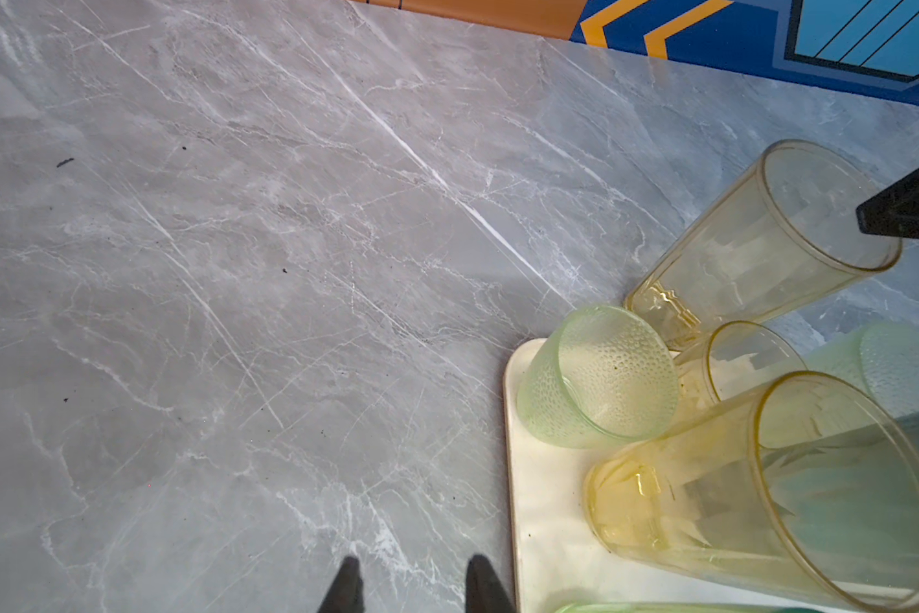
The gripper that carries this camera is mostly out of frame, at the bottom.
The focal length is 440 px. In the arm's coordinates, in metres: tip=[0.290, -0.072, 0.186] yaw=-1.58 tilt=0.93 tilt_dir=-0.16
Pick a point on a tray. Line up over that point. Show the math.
Tray: at (533, 558)
Where the gripper would land: (351, 571)
Error right in the image: about 0.110 m
Error up in the image: about 0.005 m
Image right, in the arm's axes = (cos(yaw), sin(yaw)) = (cos(-1.58), sin(-1.58)) = (-0.009, -1.000)
Image up, in the arm's axes = (-sin(yaw), cos(yaw)) = (1.000, -0.009)
Move = error right * image right + error up * image up = 0.110 * (-0.009, -1.000) + 0.005 * (1.000, -0.009) = (0.004, -0.110) m
New position = tip + move = (0.290, -0.072) + (0.004, -0.110) = (0.294, -0.182) m
Length of the move = sqrt(0.004^2 + (-0.110)^2) = 0.110 m
Lined up already (within 0.02 m)? 0.110 >= 0.02, so no
